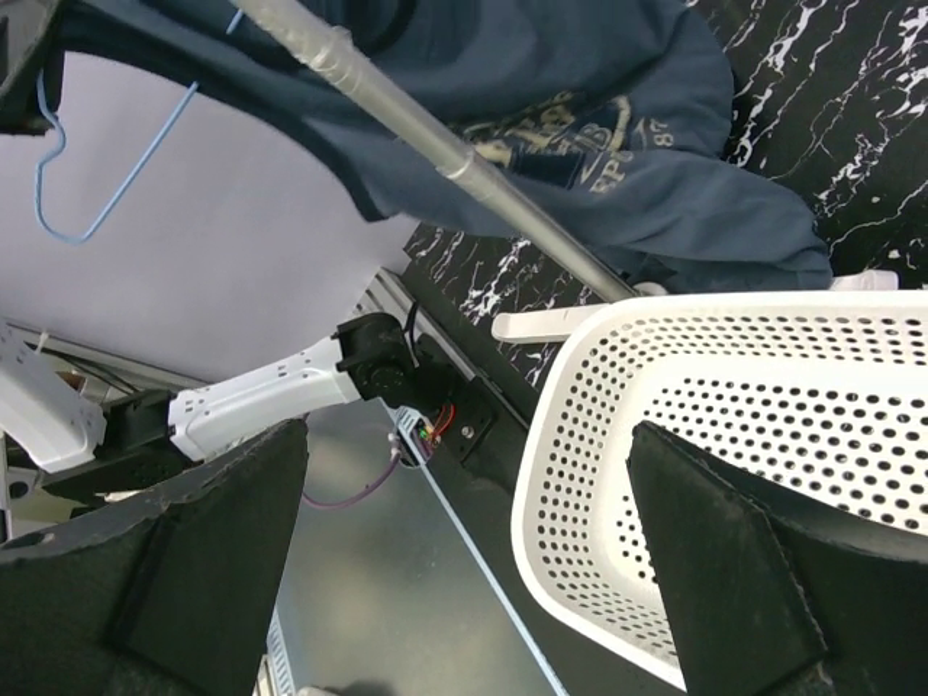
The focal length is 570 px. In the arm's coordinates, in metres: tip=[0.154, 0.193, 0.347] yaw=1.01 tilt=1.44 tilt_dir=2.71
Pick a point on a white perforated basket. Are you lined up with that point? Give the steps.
White perforated basket: pixel (754, 392)
Where the gripper would land, going straight down: (837, 568)
Error right in the image ≈ -0.019 m
Error up in the image ≈ 0.128 m
Image right, in the arm's axes = (cos(yaw), sin(yaw)) = (cos(1.01), sin(1.01)) = (0.532, 0.847)
Image up, in the arm's axes = (-sin(yaw), cos(yaw)) = (-0.847, 0.532)
Move = error right · image right + error up · image up = -0.019 · (0.532, 0.847) + 0.128 · (-0.847, 0.532) = (-0.119, 0.052) m
Goal = tip + move = (0.154, 0.193) + (-0.119, 0.052) = (0.035, 0.245) m
Length of the move = √((-0.119)² + 0.052²) = 0.130 m
Lined up (within 0.02 m)? 0.130 ≥ 0.02, so no
